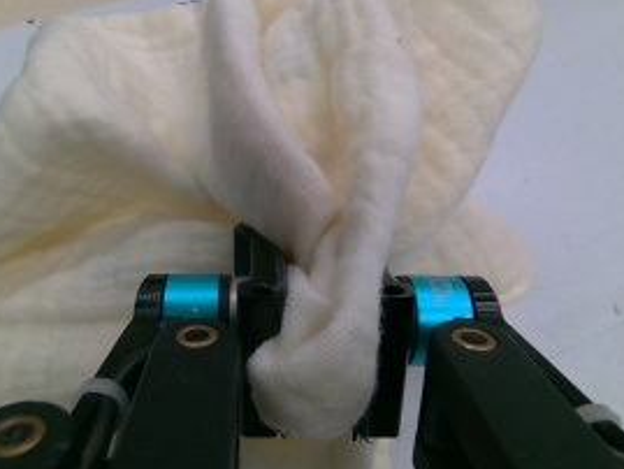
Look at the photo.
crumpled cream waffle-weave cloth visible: yes
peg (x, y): no peg visible
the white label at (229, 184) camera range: not in this picture
